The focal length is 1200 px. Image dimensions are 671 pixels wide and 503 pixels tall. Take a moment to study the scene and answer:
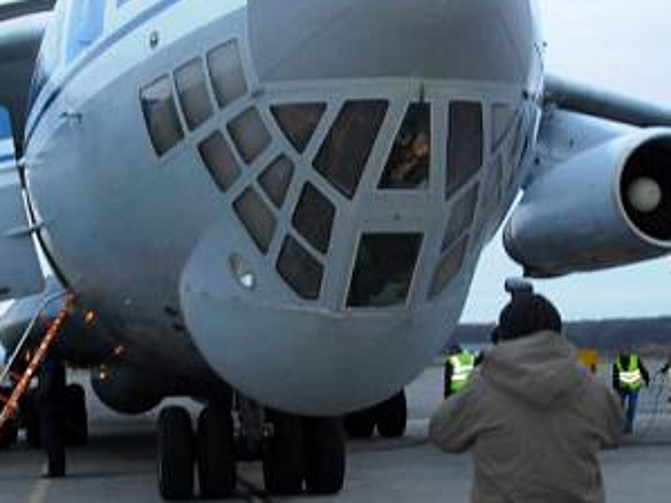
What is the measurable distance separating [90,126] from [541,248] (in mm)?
4240

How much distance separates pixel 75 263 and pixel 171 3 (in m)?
2.55

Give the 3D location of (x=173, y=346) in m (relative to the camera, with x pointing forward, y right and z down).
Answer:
(7.92, -1.08, 0.63)

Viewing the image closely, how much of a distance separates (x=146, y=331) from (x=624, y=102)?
645 centimetres

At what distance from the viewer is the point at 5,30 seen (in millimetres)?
10767

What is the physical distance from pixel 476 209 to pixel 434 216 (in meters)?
0.35

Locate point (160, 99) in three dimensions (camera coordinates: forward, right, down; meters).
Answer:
(5.76, -0.84, -0.73)

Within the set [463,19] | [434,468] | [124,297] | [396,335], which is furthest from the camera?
[434,468]

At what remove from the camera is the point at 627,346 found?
46.8 ft

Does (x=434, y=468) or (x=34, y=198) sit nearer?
(x=34, y=198)

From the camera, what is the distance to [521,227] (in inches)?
378

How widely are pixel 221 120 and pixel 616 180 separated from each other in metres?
4.18

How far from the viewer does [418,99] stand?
17.0ft

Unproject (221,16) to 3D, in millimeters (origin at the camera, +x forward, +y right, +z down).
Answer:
(5348, -510, -1039)

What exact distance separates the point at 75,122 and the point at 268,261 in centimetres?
172

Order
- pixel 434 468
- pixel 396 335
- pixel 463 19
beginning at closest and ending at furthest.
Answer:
pixel 463 19 < pixel 396 335 < pixel 434 468

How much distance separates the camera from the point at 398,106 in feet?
16.9

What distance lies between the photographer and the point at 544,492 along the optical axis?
3046 millimetres

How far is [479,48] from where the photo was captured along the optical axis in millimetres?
5162

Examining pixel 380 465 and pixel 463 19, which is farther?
pixel 380 465

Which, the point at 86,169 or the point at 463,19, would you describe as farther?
the point at 86,169

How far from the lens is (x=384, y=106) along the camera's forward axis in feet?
16.9

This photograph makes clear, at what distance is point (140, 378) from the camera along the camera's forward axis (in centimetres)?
1220
